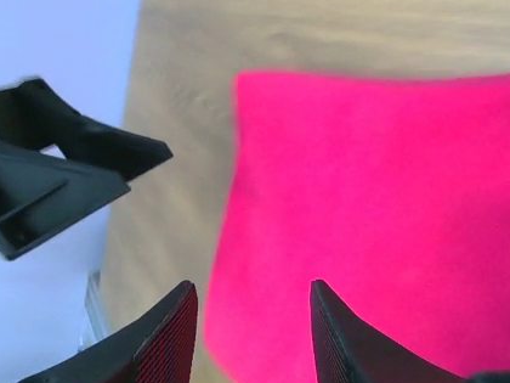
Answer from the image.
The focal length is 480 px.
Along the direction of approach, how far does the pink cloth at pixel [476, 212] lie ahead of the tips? Roughly 44 mm.
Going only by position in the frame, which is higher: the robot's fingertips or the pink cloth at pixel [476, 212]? The pink cloth at pixel [476, 212] is higher in the frame.
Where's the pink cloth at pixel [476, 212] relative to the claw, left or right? Hmm, right.
